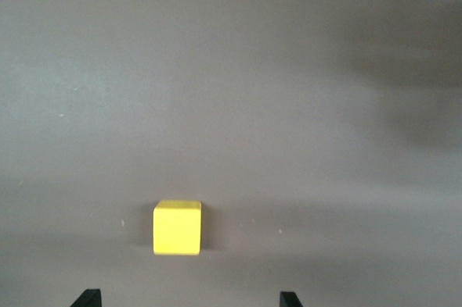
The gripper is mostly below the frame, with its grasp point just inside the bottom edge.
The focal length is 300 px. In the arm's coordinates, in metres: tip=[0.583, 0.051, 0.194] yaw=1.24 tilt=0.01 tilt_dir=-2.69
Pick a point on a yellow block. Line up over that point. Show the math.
Yellow block: at (177, 218)
Spot straight below the gripper: (204, 219)
Offset right in the picture ≈ -0.025 m
Offset up in the picture ≈ 0.012 m
Picture right, in the arm's axes = (cos(yaw), sin(yaw)) = (cos(1.24), sin(1.24)) = (0.325, 0.946)
Picture up, in the arm's axes = (-sin(yaw), cos(yaw)) = (-0.946, 0.325)
Move = offset right × picture right + offset up × picture up = -0.025 × (0.325, 0.946) + 0.012 × (-0.946, 0.325) = (-0.019, -0.020) m
Goal = tip + move = (0.583, 0.051) + (-0.019, -0.020) = (0.564, 0.031) m
Length of the move = √((-0.019)² + (-0.020)²) = 0.028 m
Lined up to begin with (within 0.02 m)? 0.028 ≥ 0.02, so no
